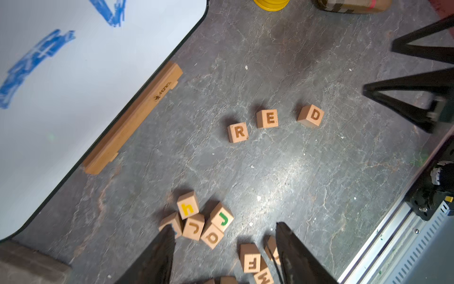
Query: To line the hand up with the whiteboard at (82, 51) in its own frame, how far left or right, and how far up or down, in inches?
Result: 5.7in left, 3.6in up
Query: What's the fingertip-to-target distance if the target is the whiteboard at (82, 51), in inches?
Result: 8.2in
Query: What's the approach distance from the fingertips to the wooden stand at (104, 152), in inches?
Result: 5.1in
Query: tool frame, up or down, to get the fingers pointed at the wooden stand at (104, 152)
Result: down
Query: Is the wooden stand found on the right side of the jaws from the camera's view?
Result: no
